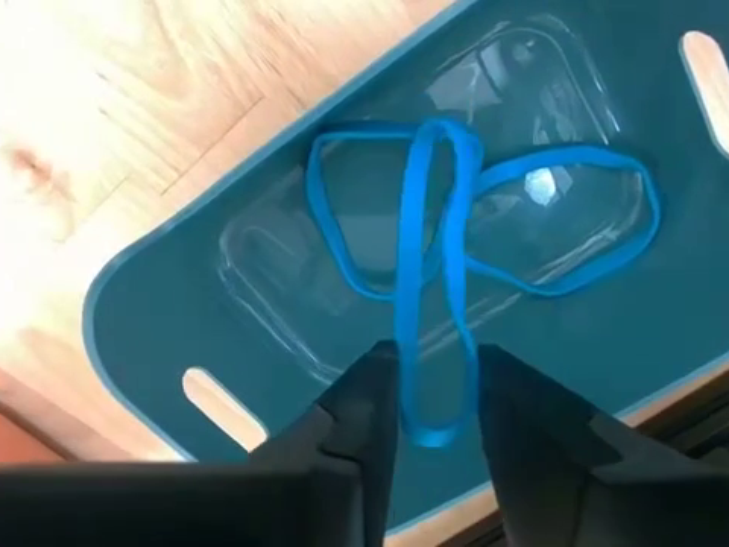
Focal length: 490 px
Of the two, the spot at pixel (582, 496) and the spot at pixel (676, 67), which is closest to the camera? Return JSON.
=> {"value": "spot at pixel (582, 496)"}
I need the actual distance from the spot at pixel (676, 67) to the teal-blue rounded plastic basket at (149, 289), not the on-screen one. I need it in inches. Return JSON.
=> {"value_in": 5.4}
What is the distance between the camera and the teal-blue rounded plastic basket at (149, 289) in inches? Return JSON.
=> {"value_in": 4.9}
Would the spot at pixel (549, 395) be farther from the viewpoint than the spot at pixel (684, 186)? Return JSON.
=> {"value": false}
